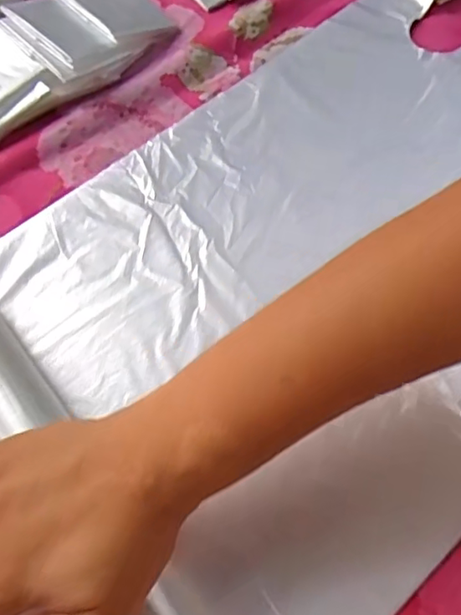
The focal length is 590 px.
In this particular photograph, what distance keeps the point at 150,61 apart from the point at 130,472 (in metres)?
0.321

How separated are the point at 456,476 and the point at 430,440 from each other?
0.068 ft

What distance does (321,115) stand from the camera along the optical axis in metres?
0.420

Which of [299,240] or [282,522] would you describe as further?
[299,240]

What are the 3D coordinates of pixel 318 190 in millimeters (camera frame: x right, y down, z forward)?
(58, -78, 387)

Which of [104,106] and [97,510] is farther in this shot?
[104,106]

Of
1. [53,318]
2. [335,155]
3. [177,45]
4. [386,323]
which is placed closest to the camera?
[386,323]

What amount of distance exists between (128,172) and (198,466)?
230 mm

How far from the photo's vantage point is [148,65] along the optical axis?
0.433 metres

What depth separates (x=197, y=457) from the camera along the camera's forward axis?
23.5 cm

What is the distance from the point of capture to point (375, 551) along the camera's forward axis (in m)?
0.298

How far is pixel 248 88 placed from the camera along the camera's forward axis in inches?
16.77

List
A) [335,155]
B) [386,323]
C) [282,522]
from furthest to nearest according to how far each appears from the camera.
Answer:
[335,155], [282,522], [386,323]

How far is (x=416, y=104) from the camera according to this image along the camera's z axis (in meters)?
0.422

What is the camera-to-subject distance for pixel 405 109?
0.422 metres

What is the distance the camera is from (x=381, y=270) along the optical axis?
0.744ft

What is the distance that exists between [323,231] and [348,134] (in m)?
0.091

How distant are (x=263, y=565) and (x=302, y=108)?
11.83 inches

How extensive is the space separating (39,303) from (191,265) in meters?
0.096

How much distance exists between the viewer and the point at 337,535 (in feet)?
0.988

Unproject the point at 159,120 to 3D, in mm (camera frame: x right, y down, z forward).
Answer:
(-52, -136, 417)

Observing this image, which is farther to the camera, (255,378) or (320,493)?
(320,493)

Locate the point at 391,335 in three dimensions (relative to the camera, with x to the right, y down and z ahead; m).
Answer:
(0.061, 0.010, 0.226)
